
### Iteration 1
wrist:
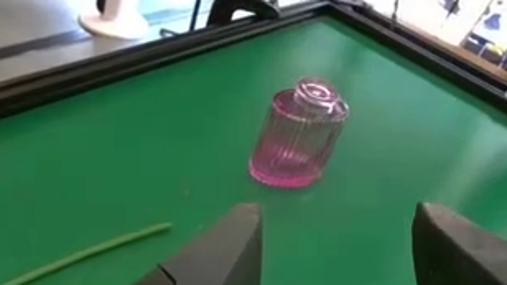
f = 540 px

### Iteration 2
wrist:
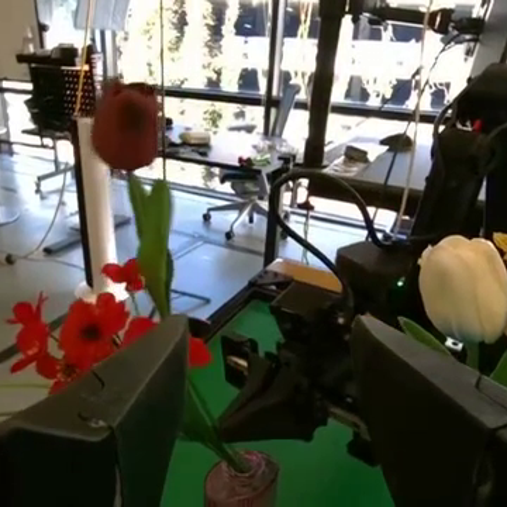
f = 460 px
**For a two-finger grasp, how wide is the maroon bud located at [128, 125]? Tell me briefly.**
Probably around 34 mm.

